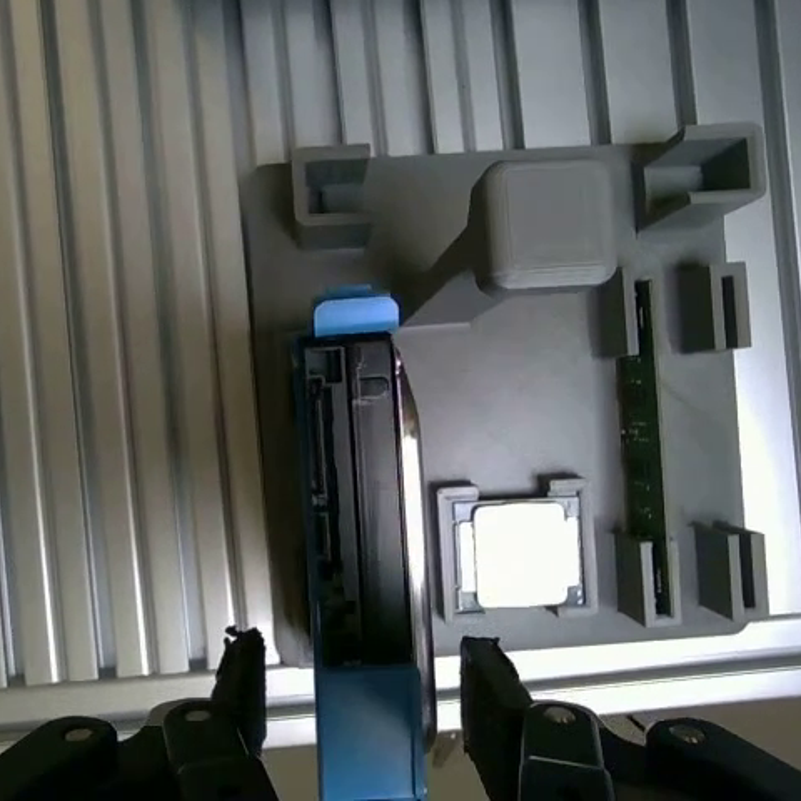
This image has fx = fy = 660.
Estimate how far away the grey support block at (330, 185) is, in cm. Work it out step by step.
Real size: about 3.9 cm
Endpoints: (329, 148), (334, 248)
Apparent size = sqrt((334 - 329)^2 + (248 - 148)^2) = 100 px
Distance from the camera = focal length * real size / apparent size = 660 * 3.9 / 100 = 25.7 cm
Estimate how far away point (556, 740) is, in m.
0.087
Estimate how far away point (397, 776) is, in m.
0.129
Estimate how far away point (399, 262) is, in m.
0.280
